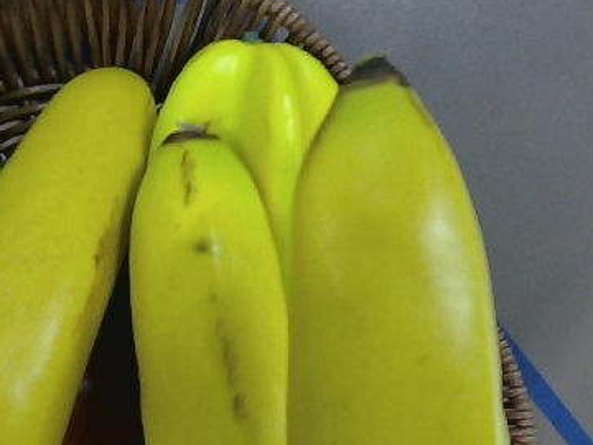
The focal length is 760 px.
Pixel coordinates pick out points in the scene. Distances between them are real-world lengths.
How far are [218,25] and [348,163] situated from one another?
143 millimetres

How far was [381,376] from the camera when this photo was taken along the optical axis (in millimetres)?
126

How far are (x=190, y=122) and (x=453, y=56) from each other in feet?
0.49

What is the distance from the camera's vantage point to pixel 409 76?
0.32 metres

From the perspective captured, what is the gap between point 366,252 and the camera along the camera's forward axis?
131 millimetres

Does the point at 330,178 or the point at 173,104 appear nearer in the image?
the point at 330,178

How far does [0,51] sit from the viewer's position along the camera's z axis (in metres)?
0.26

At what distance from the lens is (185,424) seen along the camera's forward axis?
18.0cm

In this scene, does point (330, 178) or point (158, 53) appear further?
point (158, 53)

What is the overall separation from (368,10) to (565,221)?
0.13 meters

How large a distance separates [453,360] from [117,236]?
0.335 ft

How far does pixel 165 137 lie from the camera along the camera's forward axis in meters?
0.21

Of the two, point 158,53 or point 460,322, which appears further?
point 158,53

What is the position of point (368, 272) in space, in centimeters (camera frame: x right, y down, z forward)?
(1.2, 0.9, 13.1)

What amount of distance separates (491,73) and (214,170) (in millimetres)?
176

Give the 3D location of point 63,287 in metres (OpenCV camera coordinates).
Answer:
(-0.055, 0.016, 0.183)

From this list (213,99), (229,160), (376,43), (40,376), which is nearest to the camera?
(40,376)

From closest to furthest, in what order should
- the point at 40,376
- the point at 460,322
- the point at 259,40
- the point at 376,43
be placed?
the point at 460,322, the point at 40,376, the point at 259,40, the point at 376,43

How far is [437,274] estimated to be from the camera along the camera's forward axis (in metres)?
0.13

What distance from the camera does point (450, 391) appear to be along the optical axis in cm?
12.7

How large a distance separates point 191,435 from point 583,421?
0.22 metres

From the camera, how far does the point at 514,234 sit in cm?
32.6

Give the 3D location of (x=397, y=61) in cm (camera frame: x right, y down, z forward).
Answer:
(4.2, -6.6, 31.6)
